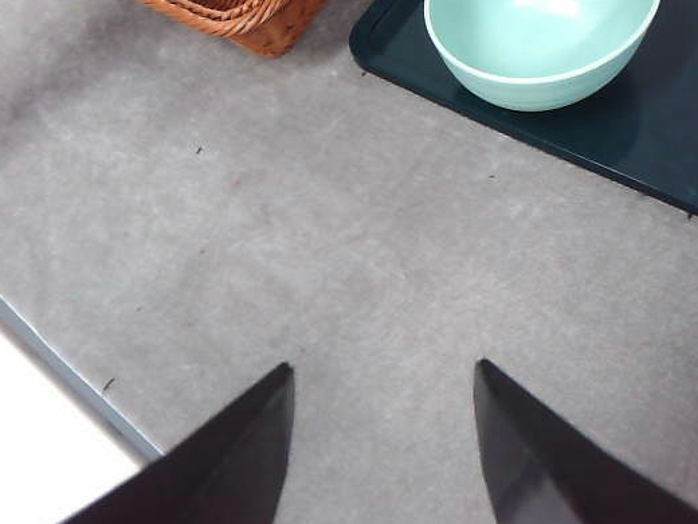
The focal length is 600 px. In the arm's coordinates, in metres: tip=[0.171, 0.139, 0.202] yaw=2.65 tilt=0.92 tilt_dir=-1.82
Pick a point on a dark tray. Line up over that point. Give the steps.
Dark tray: at (694, 126)
Where the gripper would land: (496, 491)
Gap right in the picture ≈ 0.120 m
Gap up in the picture ≈ 0.176 m
Picture right, in the arm's axes = (cos(yaw), sin(yaw)) = (cos(2.65), sin(2.65)) = (-0.882, 0.472)
Picture up, in the arm's axes = (-sin(yaw), cos(yaw)) = (-0.472, -0.882)
Move = gap right × picture right + gap up × picture up = 0.120 × (-0.882, 0.472) + 0.176 × (-0.472, -0.882) = (-0.189, -0.099) m
Target = tip + move = (0.171, 0.139) + (-0.189, -0.099) = (-0.018, 0.040) m
Length of the move = √((-0.189)² + (-0.099)²) = 0.213 m
Lined up before the move (within 0.02 m)? 0.213 ≥ 0.02, so no
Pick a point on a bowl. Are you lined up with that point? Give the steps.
Bowl: at (541, 3)
Where the gripper would land: (496, 491)
Gap right in the picture ≈ 0.054 m
Gap up in the picture ≈ 0.273 m
Picture right, in the arm's axes = (cos(yaw), sin(yaw)) = (cos(2.65), sin(2.65)) = (-0.882, 0.472)
Picture up, in the arm's axes = (-sin(yaw), cos(yaw)) = (-0.472, -0.882)
Move = gap right × picture right + gap up × picture up = 0.054 × (-0.882, 0.472) + 0.273 × (-0.472, -0.882) = (-0.176, -0.215) m
Target = tip + move = (0.171, 0.139) + (-0.176, -0.215) = (-0.005, -0.076) m
Length of the move = √((-0.176)² + (-0.215)²) = 0.278 m
Lined up (within 0.02 m)? 0.278 ≥ 0.02, so no
